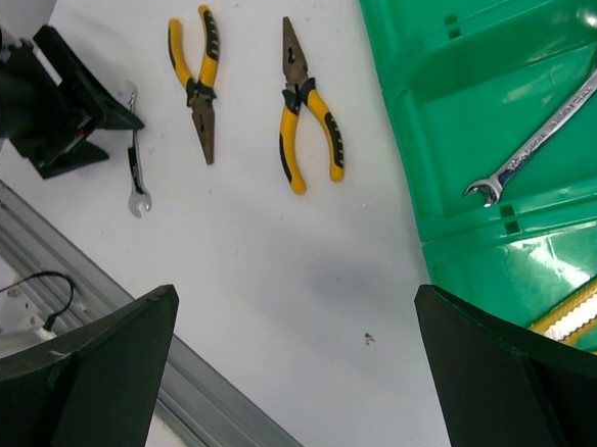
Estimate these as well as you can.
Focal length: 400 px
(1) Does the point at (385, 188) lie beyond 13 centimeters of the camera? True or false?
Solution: true
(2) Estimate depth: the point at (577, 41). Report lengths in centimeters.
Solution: Around 26.7 centimeters.
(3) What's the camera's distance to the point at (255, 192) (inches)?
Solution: 14.9 inches from the camera.
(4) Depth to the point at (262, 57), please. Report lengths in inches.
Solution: Estimated at 15.2 inches.
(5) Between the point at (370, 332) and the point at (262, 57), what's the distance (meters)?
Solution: They're about 0.271 meters apart.
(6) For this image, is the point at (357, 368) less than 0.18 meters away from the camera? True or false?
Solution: false
